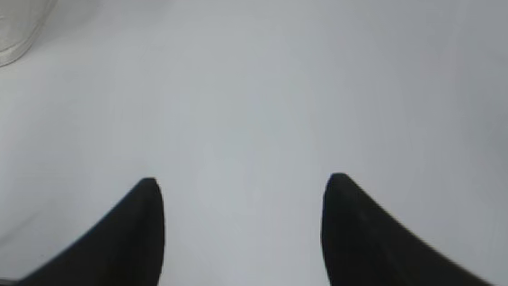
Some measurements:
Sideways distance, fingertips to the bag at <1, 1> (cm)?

Left: 21.9 centimeters.

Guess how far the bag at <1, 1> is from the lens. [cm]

41.1 centimeters.

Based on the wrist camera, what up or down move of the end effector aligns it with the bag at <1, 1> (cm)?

Up: 0.3 centimeters.

